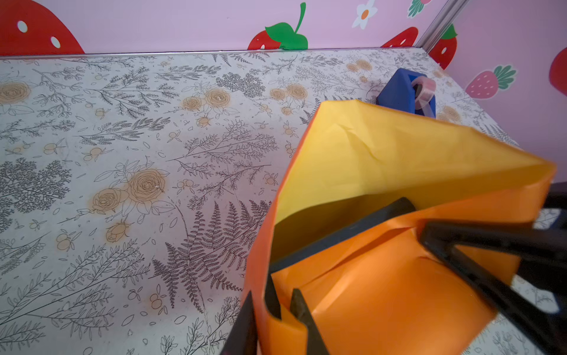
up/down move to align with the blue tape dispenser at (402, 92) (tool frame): 6.7 cm up.
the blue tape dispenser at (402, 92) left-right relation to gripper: Right.
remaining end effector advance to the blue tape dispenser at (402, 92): 29.6 cm.
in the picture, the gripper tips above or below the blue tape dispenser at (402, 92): Below.
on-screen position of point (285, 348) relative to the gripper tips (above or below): Below.
